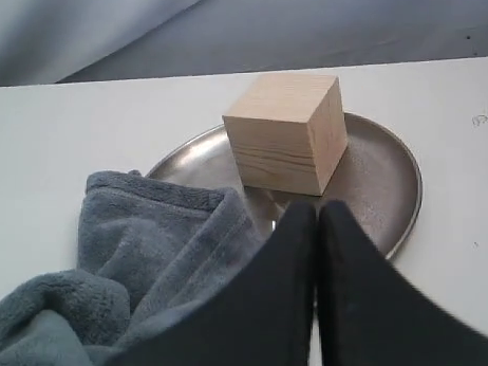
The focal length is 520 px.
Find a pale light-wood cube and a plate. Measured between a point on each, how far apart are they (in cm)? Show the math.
Pale light-wood cube: at (285, 127), depth: about 43.2 cm
Plate: at (377, 177), depth: about 47.4 cm
Difference in the image plane: about 9.4 cm
Depth difference = 47.4 - 43.2 = 4.2 cm
Total distance = sqrt(difference in the image plane^2 + depth difference^2) = sqrt(9.4^2 + 4.2^2) = 10.3 cm
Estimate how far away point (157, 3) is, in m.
0.939
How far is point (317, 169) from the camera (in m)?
0.450
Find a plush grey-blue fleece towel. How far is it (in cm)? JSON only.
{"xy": [161, 245], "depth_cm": 41.0}
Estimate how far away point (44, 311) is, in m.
0.291
